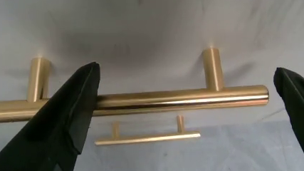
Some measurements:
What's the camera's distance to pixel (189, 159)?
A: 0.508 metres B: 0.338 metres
A
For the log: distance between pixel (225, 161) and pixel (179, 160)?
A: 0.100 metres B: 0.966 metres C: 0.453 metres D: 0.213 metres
A
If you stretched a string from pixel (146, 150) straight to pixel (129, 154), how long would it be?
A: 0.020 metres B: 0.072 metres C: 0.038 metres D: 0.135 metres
C
